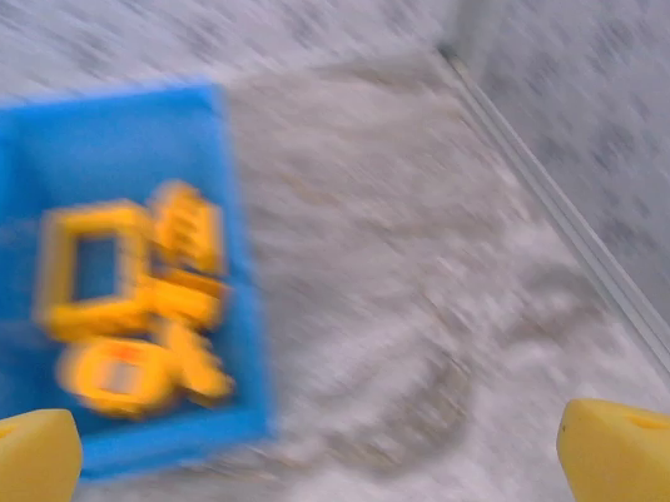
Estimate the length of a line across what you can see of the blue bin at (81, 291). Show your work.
Real size ≈ 24.7 cm
Opposite edges: (59, 102), (104, 477)
Size in pixels = √((104 − 59)² + (477 − 102)²) = 378 px
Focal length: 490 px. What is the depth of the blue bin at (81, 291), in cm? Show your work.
Depth = focal length × real size / size in pixels = 490 × 24.7 / 378 = 32.0 cm
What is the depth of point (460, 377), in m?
0.346
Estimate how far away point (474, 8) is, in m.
0.570
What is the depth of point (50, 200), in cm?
36.3
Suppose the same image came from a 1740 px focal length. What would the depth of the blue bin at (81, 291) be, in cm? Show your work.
Depth = focal length × real size / size in pixels = 1740 × 24.7 / 378 = 113.7 cm
